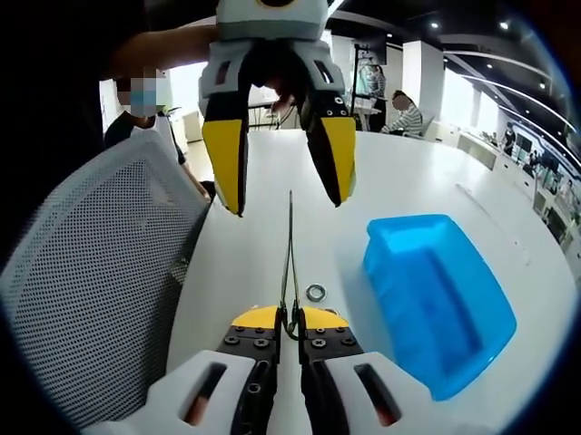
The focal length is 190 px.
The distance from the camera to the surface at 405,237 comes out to 7in.
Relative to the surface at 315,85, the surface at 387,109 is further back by 76in.
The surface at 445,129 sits 89in from the camera.
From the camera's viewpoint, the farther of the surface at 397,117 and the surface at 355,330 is the surface at 397,117.
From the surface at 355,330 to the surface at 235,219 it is 8in.
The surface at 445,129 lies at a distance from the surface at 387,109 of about 55in.
